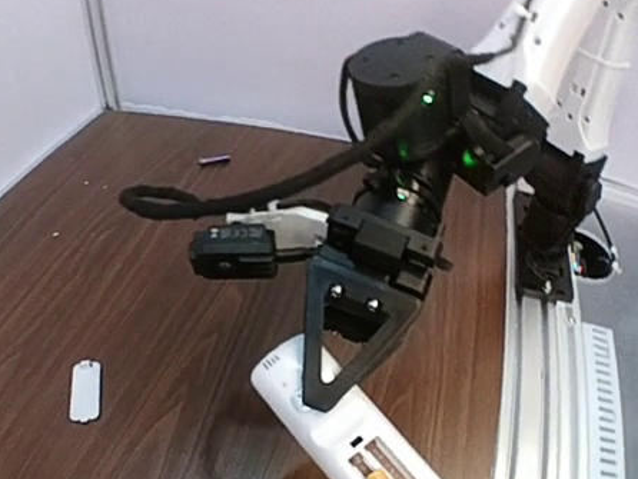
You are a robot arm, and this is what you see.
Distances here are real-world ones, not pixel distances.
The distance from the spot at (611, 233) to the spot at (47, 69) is 0.92 m.
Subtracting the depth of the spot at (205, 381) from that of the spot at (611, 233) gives 0.18 m.
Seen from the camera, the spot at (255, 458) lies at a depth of 0.35 m.
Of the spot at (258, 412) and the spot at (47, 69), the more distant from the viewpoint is the spot at (47, 69).
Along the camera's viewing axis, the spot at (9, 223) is 0.57 m out.
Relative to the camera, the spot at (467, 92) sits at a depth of 0.29 m.
